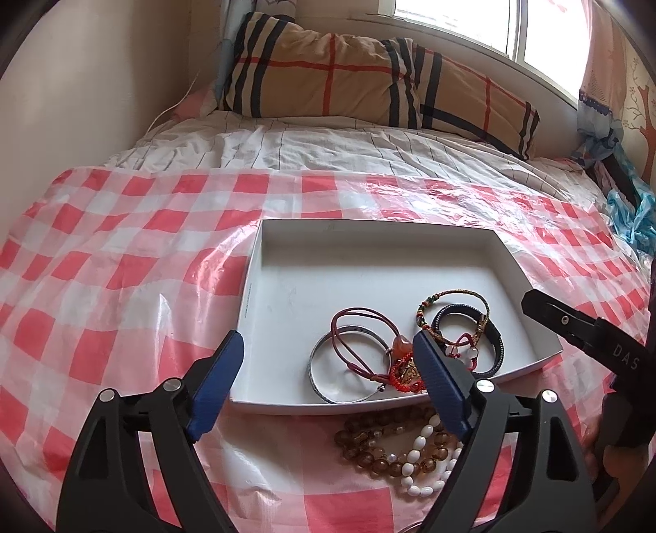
Estimate the distance between the camera and the red-and-white checked plastic cloth seen at (x=122, y=287). Report lengths in m.

About 0.202 m.

Depth reading at the white tray seen at (x=248, y=303) (m)?

About 0.193 m.

What is the Euclidean distance between point (x=457, y=84) and the red-and-white checked plastic cloth seen at (x=122, y=287) (m)?

About 1.009 m.

Which is nearer to the camera, would you say: the orange stone seen at (x=402, y=346) or the plaid pillow seen at (x=328, y=74)?

The orange stone.

